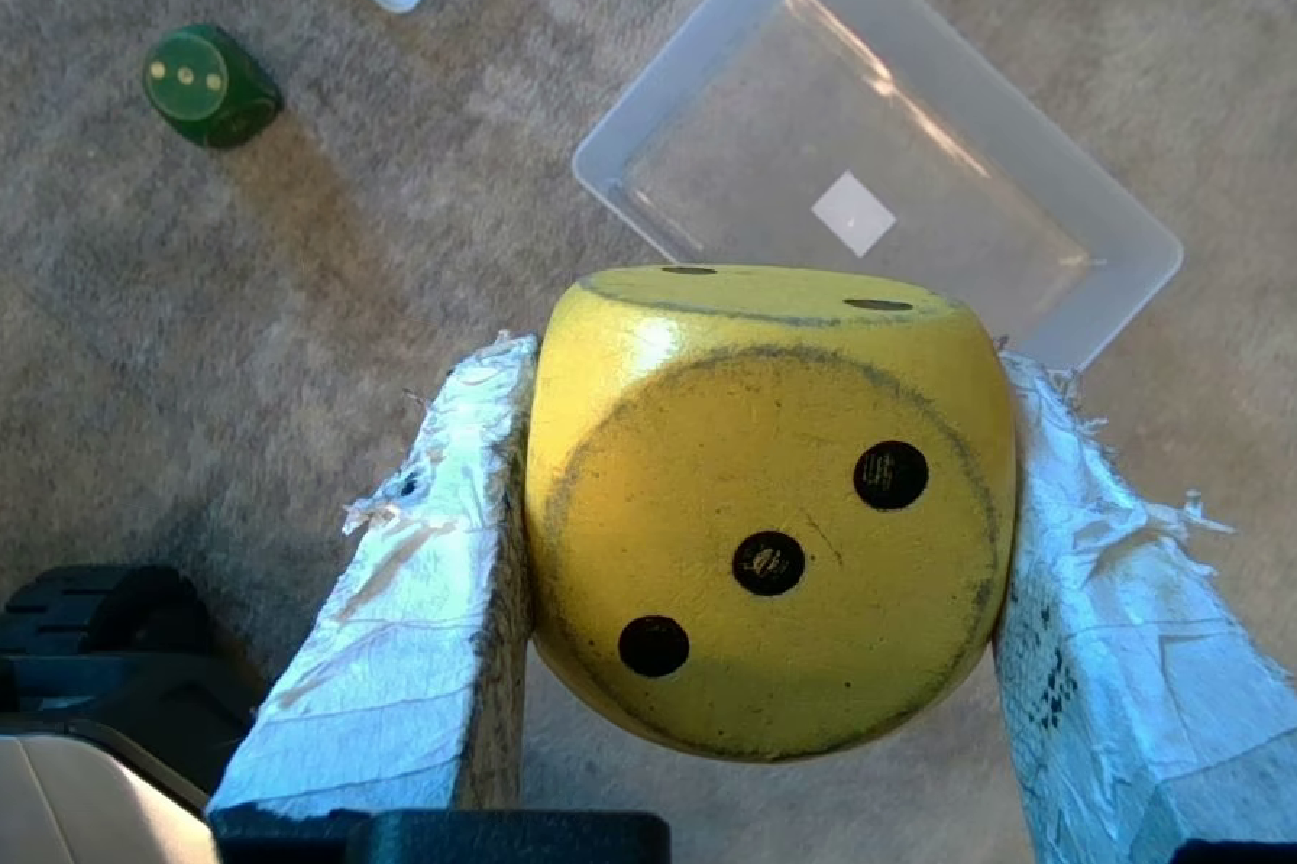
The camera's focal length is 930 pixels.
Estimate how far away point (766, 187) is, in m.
0.53
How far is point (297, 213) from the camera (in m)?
0.54
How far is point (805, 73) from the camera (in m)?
0.53
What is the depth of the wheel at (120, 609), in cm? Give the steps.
Physical size ≈ 10.5 cm
Edges: (3, 609), (206, 610)
Size in the image = √((206 - 3)² + (610 - 609)²) = 203 px
Depth = focal length · physical size / size in the image = 930 · 10.5 / 203 = 48.1 cm
